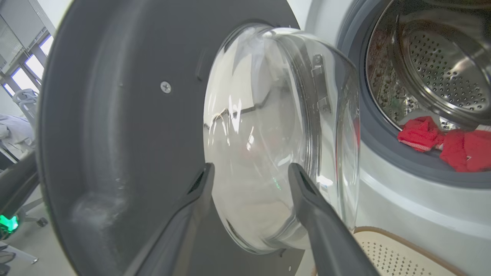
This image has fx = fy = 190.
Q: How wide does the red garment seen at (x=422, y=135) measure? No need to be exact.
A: 7 centimetres
